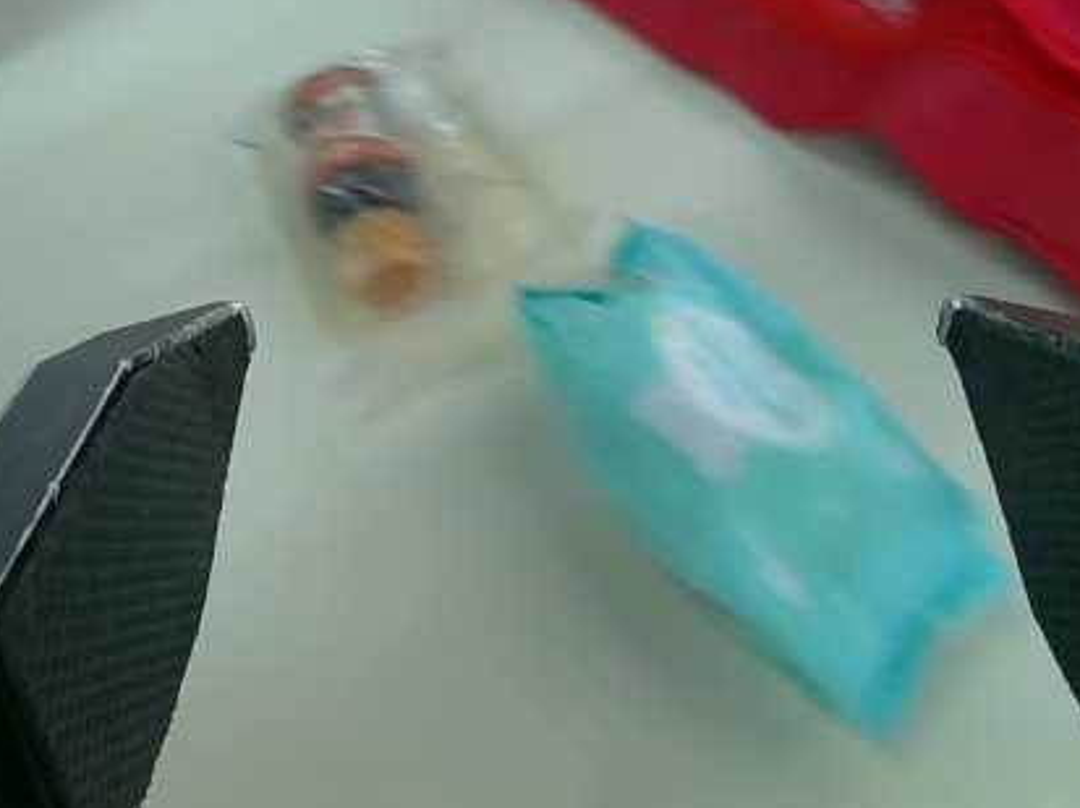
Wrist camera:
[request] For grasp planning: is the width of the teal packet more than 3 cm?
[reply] yep
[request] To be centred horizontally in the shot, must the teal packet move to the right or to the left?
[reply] left
